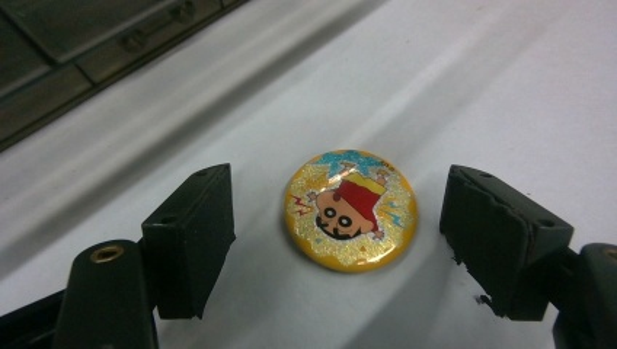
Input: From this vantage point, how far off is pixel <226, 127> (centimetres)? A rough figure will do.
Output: Around 13 cm
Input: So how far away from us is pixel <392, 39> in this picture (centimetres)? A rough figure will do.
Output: Around 15 cm
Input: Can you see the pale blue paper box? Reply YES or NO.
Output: NO
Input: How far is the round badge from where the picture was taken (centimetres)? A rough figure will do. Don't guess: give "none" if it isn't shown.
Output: Around 10 cm
